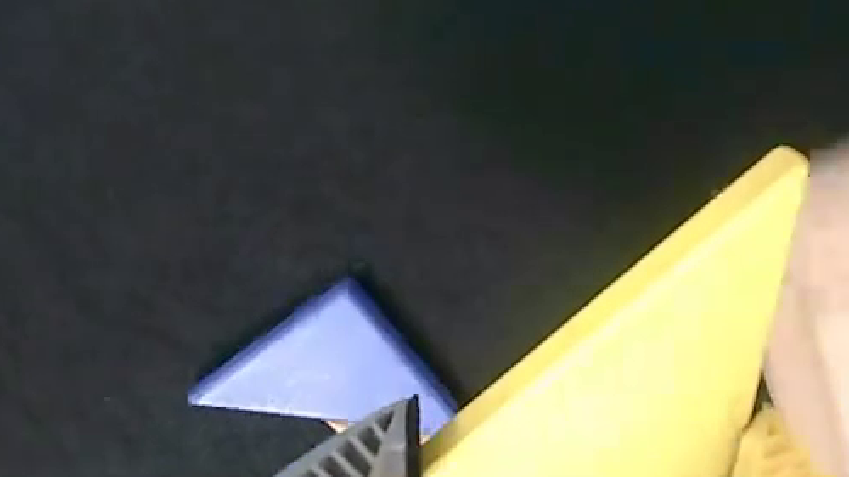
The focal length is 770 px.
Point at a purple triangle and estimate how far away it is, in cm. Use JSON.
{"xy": [323, 360], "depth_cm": 16.8}
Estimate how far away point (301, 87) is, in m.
0.150
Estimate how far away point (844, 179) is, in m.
0.159
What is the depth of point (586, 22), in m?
0.145
